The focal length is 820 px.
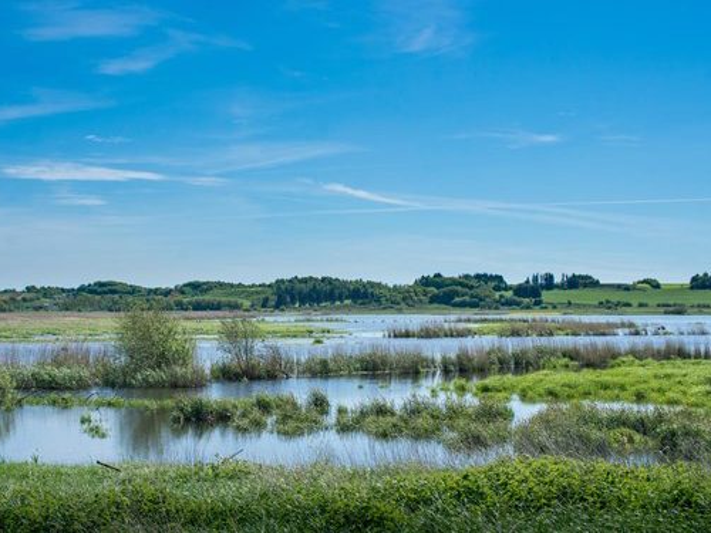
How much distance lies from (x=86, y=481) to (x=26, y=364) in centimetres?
2845

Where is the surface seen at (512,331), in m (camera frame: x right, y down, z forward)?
(13.90, 5.81, 74.01)

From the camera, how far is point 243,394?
35.3 metres

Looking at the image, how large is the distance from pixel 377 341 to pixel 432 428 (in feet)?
133

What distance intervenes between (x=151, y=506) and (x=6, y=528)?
6.56 ft

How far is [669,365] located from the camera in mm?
39561

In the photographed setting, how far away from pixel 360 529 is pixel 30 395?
26.5 metres

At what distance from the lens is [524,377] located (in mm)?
36177

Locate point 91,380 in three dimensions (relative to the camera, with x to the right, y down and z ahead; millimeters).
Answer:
(-12781, 5523, 39321)

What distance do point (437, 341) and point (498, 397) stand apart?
35.1m

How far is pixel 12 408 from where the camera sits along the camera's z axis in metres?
30.3

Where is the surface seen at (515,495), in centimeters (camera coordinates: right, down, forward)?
(230, 330, 1204)

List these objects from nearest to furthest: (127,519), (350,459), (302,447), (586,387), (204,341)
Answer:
(127,519)
(350,459)
(302,447)
(586,387)
(204,341)

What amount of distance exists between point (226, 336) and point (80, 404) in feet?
39.1

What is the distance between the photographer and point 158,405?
30389mm

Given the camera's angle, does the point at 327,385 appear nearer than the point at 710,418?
No

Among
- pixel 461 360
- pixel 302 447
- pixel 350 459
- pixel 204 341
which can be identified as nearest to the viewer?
pixel 350 459

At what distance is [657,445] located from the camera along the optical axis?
20.1 m

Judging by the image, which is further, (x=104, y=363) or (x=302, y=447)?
(x=104, y=363)

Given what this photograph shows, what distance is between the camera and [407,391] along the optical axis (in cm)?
3583

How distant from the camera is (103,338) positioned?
70.3 metres

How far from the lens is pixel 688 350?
48.5 m

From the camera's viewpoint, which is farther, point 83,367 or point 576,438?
point 83,367
